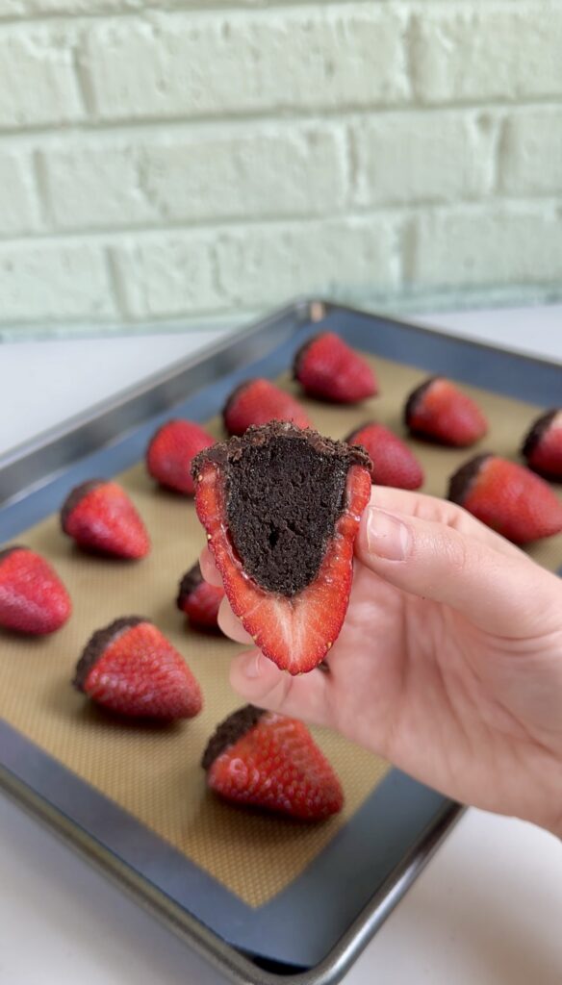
Q: How far is the dark brown cookie filling near [282, 500] from me, looking through this camera? Measure in centimeters. Digits only.
A: 27.8
Q: Kindly provide the distance between the point at [536, 797] and the dark brown cookie filling near [282, 500]. Measure in centimeters. Digits only.
A: 9.3
Q: Which one is closer up, the strawberry near [284, 535] or the point at [91, 812]?
A: strawberry near [284, 535]
Q: i need the depth for the point at [198, 825]
Measure in centimeters. Digits only.
A: 32.5
